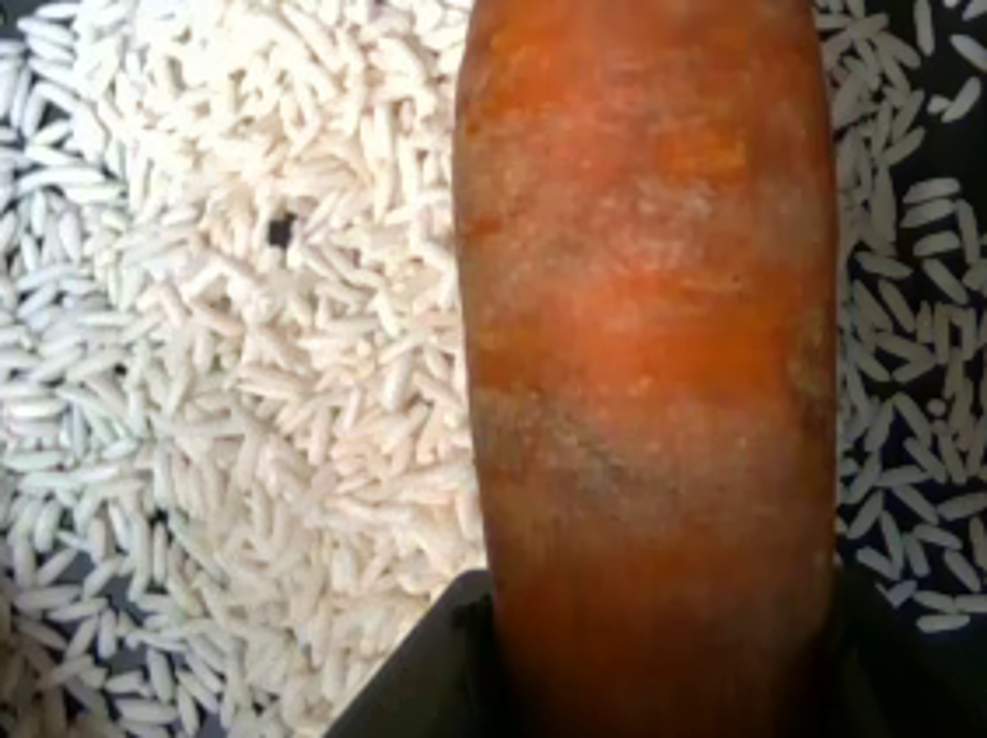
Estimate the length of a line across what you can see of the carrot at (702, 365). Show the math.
Real span ≈ 2.5 cm
Opposite edges: (470, 365), (831, 365)
Apparent span = 831 - 470 = 361 px
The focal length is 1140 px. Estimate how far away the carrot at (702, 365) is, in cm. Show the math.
Distance = focal length × real span / apparent span = 1140 × 2.5 / 361 = 7.9 cm
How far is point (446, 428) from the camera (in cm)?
12.8
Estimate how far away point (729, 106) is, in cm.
7.6
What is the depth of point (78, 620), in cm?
12.9
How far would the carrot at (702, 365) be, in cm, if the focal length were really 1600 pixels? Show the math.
Distance = focal length × real span / apparent span = 1600 × 2.5 / 361 = 11.1 cm
